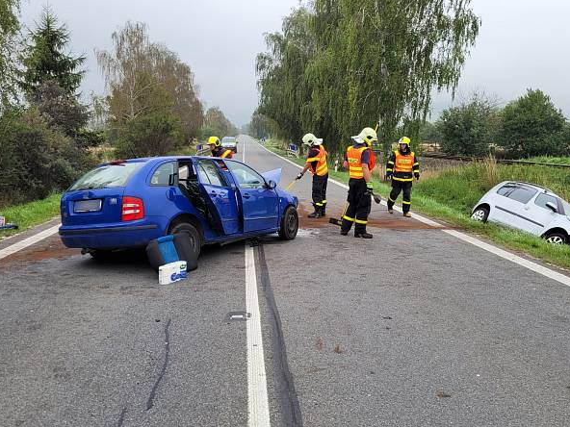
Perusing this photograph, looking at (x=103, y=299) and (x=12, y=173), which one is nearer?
(x=103, y=299)

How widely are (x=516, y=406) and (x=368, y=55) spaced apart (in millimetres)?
19696

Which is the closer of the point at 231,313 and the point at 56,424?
the point at 56,424

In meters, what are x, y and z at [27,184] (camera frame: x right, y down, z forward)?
(-9.63, -1.10, 19.81)

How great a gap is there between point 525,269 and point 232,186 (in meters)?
4.19

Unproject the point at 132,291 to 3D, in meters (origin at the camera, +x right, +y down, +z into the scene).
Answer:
(-1.65, 0.85, 5.67)

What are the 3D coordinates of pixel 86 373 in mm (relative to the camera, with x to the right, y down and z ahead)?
(-1358, 1096, 3600)

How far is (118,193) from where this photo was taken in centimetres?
624

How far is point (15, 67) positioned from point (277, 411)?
14496 millimetres

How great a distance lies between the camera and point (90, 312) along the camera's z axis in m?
4.98

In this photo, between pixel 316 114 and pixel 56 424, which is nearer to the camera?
pixel 56 424

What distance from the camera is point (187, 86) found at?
5293 cm

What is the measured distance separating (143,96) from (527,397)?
37.1 meters

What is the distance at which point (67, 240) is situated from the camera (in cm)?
654

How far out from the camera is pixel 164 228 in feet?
21.0

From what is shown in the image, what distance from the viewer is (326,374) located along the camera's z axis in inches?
140

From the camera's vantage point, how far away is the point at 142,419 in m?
2.98

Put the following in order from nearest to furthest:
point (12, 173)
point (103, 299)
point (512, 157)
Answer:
point (103, 299), point (12, 173), point (512, 157)

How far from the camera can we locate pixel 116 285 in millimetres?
5949

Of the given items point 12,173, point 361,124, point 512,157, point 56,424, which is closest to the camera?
point 56,424

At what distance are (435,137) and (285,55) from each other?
47797mm

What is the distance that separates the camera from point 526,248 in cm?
832

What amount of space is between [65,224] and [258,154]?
49.6 meters
